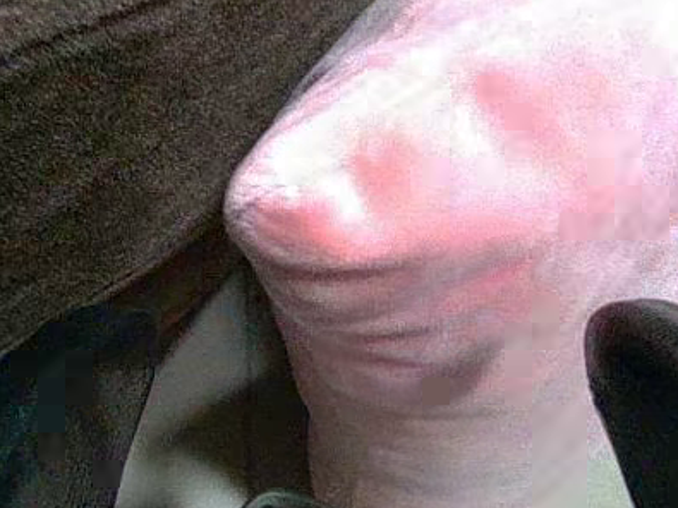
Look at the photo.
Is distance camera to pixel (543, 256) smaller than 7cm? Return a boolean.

false

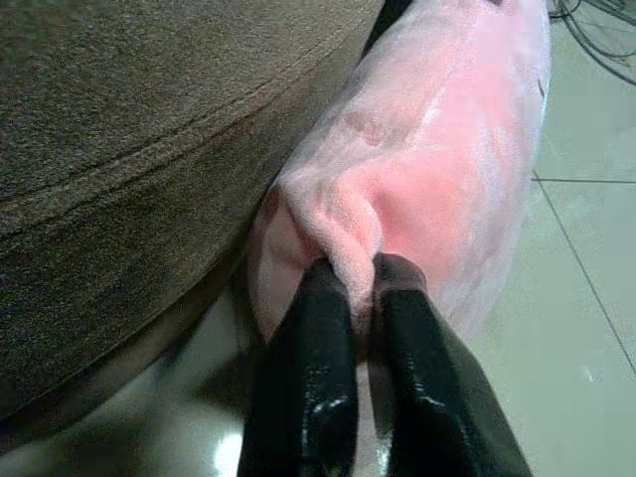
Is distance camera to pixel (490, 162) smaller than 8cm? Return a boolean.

false

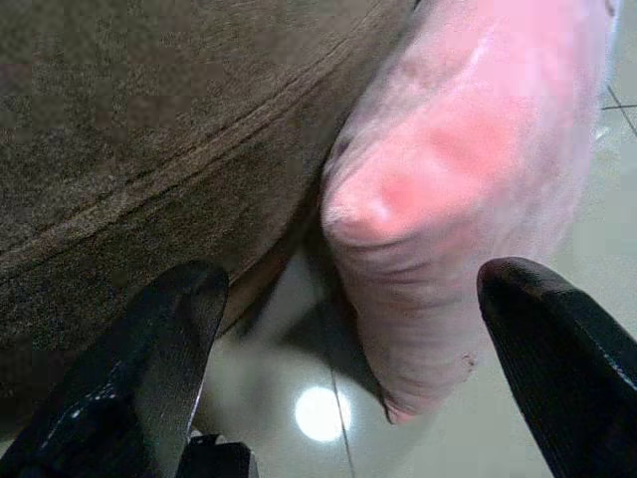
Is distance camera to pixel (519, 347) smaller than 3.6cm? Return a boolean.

false

